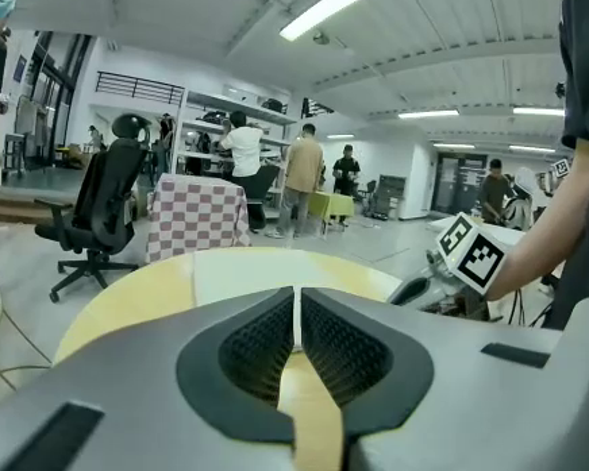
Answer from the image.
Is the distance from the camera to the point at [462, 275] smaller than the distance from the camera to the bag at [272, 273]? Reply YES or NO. YES
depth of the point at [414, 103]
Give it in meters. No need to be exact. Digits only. 3.5
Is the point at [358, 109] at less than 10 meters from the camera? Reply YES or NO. YES
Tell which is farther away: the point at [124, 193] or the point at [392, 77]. point at [392, 77]
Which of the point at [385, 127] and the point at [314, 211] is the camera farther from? point at [385, 127]
